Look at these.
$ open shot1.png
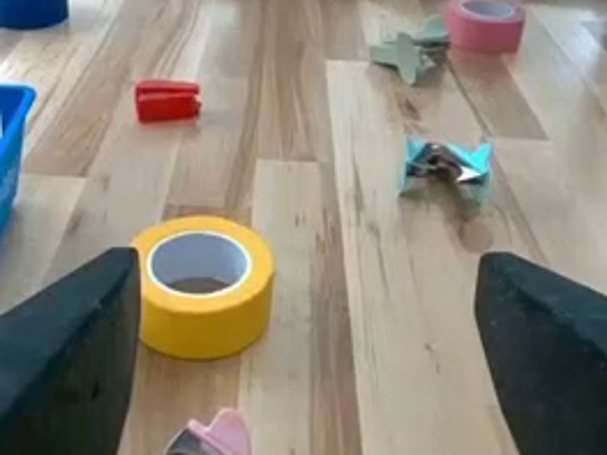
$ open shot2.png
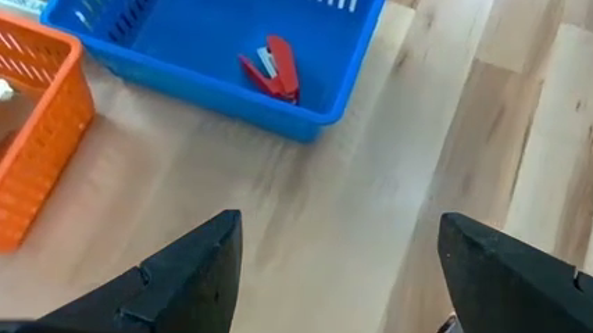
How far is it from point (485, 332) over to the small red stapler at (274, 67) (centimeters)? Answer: roughly 20.0 centimeters
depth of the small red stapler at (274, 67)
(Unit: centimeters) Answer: roughly 25.8 centimeters
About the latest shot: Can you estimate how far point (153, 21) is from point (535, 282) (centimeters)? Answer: roughly 27.2 centimeters
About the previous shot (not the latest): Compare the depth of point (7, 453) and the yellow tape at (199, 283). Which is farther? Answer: the yellow tape at (199, 283)
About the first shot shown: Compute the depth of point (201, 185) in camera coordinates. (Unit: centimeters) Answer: roughly 39.9 centimeters
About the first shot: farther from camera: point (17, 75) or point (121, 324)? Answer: point (17, 75)
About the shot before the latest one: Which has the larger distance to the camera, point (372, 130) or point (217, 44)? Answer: point (217, 44)
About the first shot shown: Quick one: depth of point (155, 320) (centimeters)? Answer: roughly 29.1 centimeters
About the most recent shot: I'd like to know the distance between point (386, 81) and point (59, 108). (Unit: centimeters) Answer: roughly 18.0 centimeters
